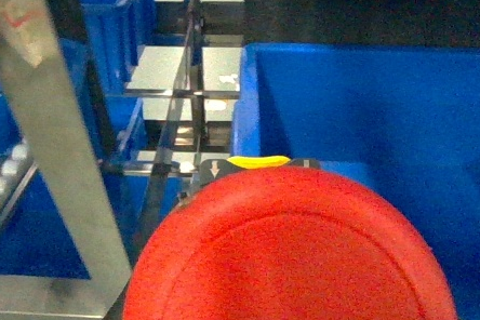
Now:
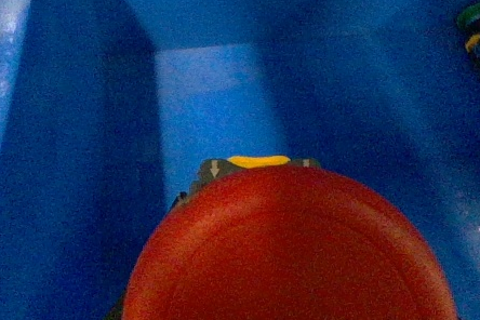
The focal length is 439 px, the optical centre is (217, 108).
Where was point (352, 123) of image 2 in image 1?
[446, 234]
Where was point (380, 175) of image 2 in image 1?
[469, 277]
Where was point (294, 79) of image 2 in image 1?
[399, 194]
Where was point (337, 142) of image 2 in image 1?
[434, 246]
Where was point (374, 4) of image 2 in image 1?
[465, 146]
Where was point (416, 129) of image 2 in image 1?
out of view
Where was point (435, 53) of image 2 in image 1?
out of view
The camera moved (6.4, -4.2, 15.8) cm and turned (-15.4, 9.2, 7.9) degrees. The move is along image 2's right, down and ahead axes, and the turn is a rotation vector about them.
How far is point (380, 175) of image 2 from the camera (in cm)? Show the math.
Match in image 1: (469, 277)
Lens distortion: small
With the camera's turn undone = (469, 277) rotated by (15.4, -9.2, -7.9) degrees = (383, 118)
Shift in y = 118 − 175 = -57 px
Pixels from centre = 118 − 108 = 10 px
Depth = (focal length × move down − pixels from centre × move ahead) / shift = (439 × (-4.2) − 10 × 15.8) / (-57) = (-1843.8 − 158) / (-57) = -2001.8 / (-57) = 35.1 cm
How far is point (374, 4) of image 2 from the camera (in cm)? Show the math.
Match in image 1: (465, 146)
Lens distortion: small
With the camera's turn undone = (465, 146) rotated by (15.4, -9.2, -7.9) degrees = (378, 0)
Shift in x = 378 − 374 = 4 px, too small to triangulate
Estimated depth ≈ 42.8 cm
